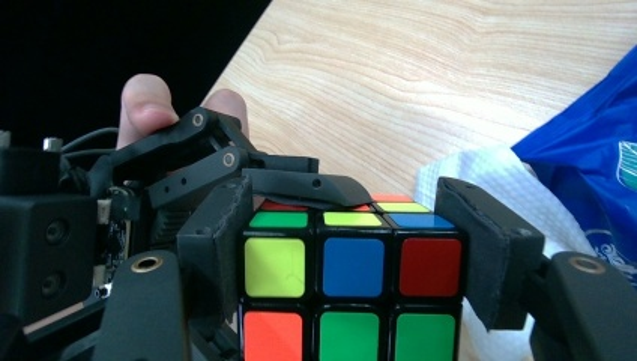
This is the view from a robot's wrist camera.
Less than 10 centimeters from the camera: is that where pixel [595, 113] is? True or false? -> false
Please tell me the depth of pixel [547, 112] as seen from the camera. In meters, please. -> 0.187
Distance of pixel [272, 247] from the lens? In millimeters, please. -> 78
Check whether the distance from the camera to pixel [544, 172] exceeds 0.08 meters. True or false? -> true
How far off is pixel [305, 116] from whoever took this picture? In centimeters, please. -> 32.2
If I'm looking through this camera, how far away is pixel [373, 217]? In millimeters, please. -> 86
